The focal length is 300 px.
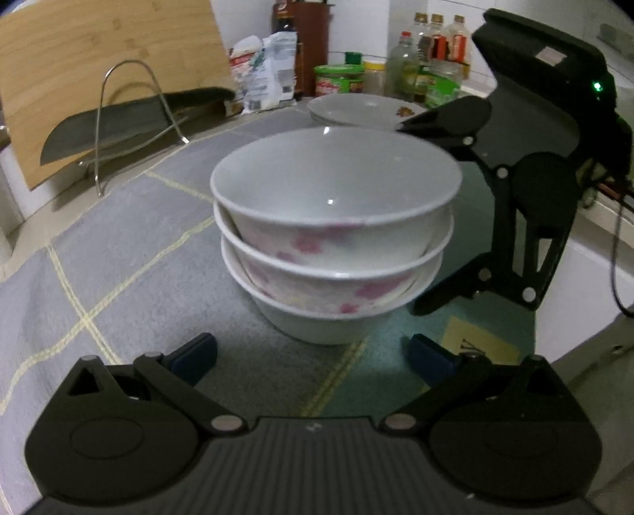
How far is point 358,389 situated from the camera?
0.451 feet

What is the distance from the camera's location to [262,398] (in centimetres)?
13.2

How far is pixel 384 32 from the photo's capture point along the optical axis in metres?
0.470

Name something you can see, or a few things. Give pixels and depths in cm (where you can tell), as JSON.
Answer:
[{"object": "dark cleaver", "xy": [131, 123], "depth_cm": 27.9}, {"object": "wooden cutting board", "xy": [99, 60]}]

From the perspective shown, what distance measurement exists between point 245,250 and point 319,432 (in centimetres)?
6.6

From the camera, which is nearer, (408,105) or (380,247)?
(380,247)

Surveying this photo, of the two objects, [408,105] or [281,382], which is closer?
[281,382]

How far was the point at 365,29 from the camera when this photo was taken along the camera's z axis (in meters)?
0.484

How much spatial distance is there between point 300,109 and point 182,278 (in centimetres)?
41.0

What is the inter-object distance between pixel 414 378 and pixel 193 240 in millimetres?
181

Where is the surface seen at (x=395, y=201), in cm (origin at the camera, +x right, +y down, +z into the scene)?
(4.4, -3.5, 15.4)

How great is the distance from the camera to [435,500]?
0.033 meters

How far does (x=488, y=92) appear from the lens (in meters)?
0.493

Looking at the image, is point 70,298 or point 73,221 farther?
point 73,221

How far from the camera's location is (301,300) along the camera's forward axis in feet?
0.352

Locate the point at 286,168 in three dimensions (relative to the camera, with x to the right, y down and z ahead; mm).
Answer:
(-15, -55, 158)

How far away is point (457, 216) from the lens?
24.7cm

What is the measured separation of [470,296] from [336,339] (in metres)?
0.078
